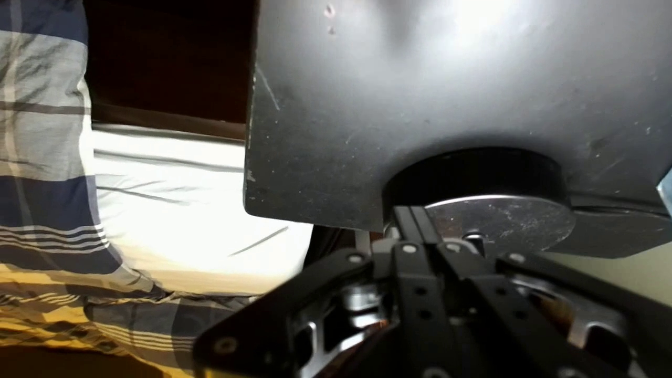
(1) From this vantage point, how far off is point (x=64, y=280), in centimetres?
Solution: 64.8 cm
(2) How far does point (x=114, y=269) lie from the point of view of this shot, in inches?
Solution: 21.4 in
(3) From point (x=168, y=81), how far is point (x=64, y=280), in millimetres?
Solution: 394 mm
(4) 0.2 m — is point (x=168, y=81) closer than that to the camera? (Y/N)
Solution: N
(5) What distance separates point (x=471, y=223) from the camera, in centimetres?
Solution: 23.7 cm
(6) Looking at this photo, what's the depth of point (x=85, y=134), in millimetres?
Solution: 468 mm
